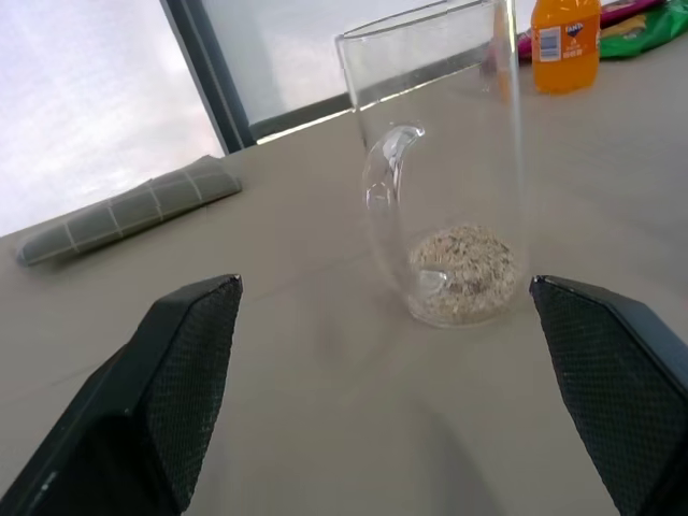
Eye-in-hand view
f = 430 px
range to the spot at x=632, y=431: 6.7 cm.
the spot at x=632, y=431–the oatmeal at pixel x=463, y=259 distance: 13.5 cm.
the oatmeal at pixel x=463, y=259 depth value: 19.8 cm.
